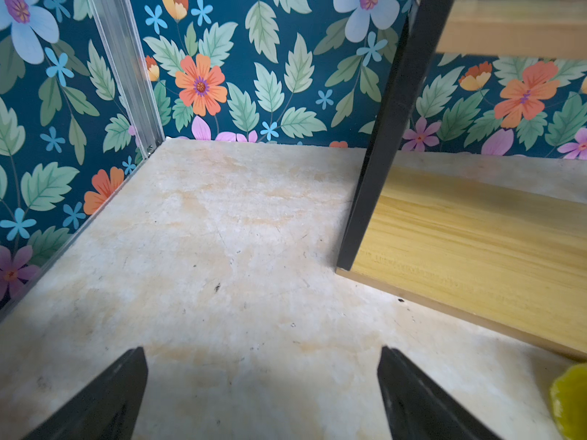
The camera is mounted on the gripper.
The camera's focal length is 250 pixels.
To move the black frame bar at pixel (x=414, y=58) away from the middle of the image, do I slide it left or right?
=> Right.
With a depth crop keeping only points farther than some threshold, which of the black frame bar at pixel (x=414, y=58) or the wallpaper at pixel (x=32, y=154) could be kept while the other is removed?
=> The wallpaper.
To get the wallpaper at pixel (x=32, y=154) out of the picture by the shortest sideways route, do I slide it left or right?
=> Left.
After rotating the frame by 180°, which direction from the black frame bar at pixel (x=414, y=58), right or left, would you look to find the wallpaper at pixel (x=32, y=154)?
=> Right.
